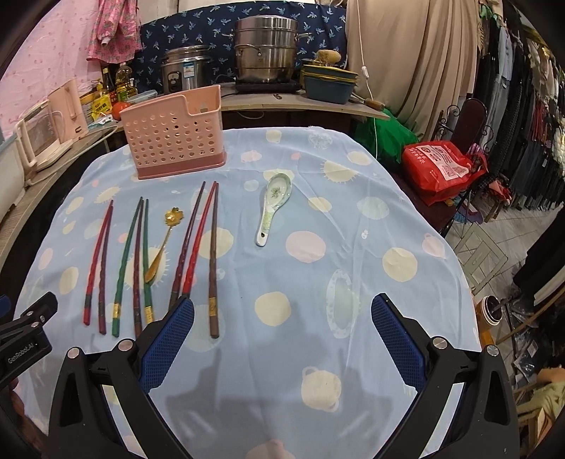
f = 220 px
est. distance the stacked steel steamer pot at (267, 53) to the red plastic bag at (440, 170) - 34.1 in
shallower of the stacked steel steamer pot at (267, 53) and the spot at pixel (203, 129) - the spot at pixel (203, 129)
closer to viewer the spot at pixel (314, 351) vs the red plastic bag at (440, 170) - the spot at pixel (314, 351)
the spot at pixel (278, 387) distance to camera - 5.9 in
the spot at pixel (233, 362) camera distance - 6.4 in
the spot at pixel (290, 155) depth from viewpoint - 15.5 in
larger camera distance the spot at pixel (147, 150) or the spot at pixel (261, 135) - the spot at pixel (261, 135)
